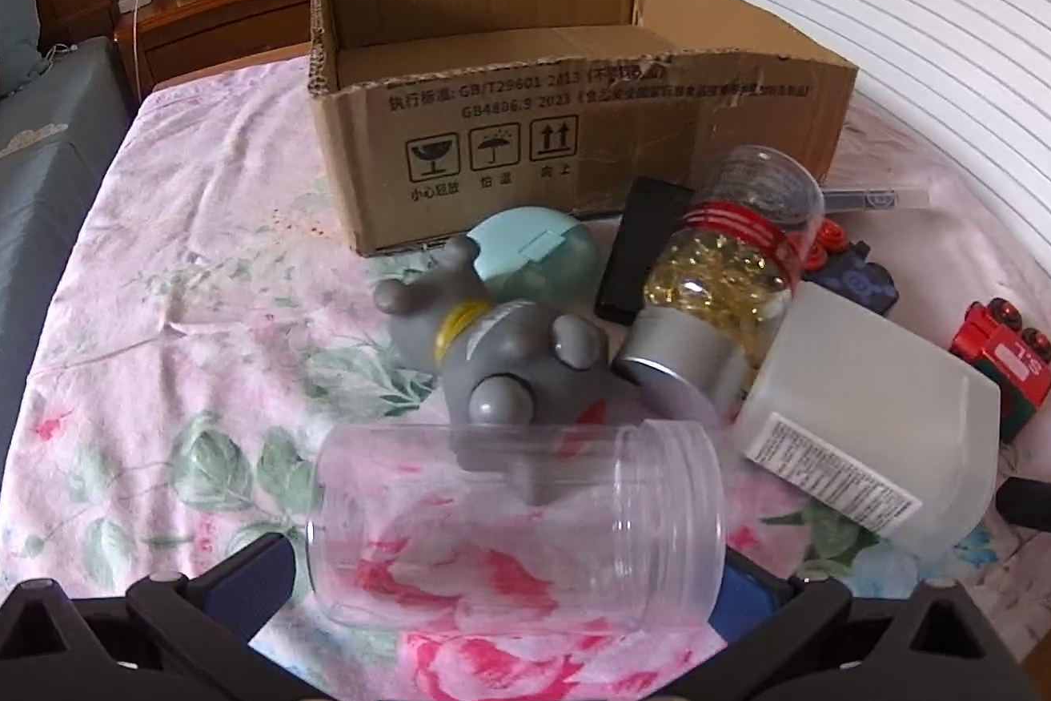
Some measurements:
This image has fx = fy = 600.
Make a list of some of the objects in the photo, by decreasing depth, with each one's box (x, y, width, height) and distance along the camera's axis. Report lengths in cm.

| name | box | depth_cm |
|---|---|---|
| black smartphone | [595, 177, 97, 148] | 22.5 |
| teal round case | [468, 206, 135, 99] | 21.0 |
| jar with gold capsules | [615, 145, 209, 281] | 16.3 |
| gray toy figurine | [374, 236, 239, 269] | 15.9 |
| white plastic container | [732, 283, 268, 272] | 14.2 |

